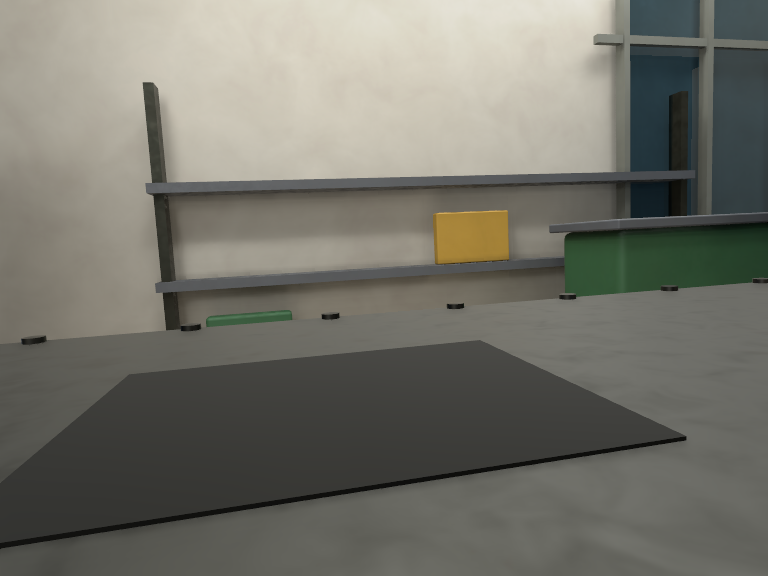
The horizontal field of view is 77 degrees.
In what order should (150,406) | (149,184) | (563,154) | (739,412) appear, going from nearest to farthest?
(739,412) → (150,406) → (149,184) → (563,154)

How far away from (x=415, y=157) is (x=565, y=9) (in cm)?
134.1

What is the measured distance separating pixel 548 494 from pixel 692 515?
0.227 feet

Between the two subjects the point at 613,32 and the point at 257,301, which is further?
the point at 613,32

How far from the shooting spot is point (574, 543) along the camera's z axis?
0.745ft

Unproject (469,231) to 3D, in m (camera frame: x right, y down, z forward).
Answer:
(0.500, -0.331, 2.825)

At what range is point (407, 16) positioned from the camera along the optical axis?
110.03 inches

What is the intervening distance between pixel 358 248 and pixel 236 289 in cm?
73.4

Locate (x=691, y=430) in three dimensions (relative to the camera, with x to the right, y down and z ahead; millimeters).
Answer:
(220, 102, 346)

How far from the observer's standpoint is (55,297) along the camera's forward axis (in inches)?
99.74

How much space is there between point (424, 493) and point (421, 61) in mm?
2943

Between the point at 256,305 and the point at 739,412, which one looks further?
the point at 256,305

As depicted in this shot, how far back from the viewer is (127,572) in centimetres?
22.3

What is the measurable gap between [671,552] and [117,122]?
2937mm

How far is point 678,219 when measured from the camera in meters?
2.300

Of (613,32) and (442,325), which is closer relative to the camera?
(442,325)

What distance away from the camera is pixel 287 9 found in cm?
265.5

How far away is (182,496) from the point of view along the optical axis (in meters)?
0.283

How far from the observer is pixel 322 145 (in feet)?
9.038

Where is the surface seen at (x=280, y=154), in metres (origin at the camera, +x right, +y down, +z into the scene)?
(-0.581, -0.750, 2.711)

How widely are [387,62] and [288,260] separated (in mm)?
1280

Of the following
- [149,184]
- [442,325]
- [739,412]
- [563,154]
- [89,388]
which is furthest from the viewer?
[563,154]

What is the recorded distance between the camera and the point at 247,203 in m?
2.695
